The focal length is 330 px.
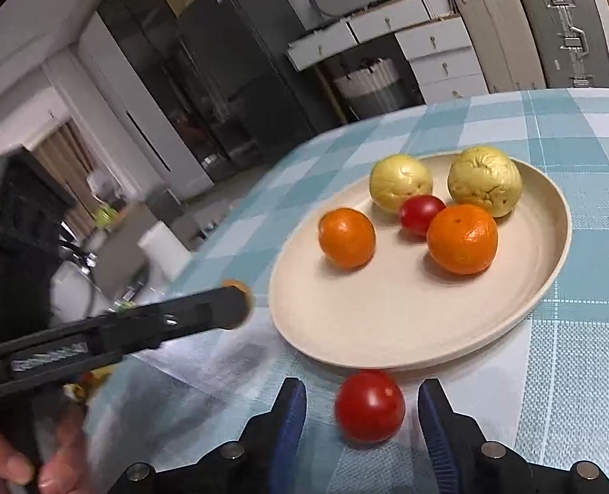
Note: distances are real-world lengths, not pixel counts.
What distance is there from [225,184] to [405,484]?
10.540 feet

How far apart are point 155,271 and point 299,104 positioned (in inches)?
62.29

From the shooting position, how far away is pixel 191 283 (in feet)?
1.280

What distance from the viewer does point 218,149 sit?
304.7 cm

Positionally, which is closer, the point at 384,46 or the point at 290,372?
the point at 290,372

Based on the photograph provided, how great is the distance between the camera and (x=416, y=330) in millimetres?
165

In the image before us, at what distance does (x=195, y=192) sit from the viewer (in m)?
3.450

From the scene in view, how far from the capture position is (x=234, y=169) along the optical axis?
3.130 meters

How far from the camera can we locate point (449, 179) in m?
0.198

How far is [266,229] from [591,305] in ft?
1.094

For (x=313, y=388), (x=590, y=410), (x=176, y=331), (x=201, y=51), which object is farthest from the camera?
(x=201, y=51)

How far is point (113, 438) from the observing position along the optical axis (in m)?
0.247

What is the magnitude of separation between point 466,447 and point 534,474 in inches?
0.83

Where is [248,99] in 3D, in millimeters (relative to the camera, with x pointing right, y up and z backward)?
(-449, 1109, -2249)

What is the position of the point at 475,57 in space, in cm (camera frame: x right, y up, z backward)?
(82.7, 106.6, -136.1)

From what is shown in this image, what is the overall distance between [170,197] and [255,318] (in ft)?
5.635

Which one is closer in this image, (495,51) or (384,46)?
(495,51)

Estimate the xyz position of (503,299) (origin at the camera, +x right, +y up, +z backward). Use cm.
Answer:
(10.4, -2.5, -14.7)

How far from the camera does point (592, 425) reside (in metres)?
0.078

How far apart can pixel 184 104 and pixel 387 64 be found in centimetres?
196.8

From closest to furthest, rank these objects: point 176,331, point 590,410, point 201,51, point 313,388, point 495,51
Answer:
point 590,410
point 176,331
point 313,388
point 495,51
point 201,51

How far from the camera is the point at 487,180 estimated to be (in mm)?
173

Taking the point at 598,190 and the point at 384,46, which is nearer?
the point at 598,190
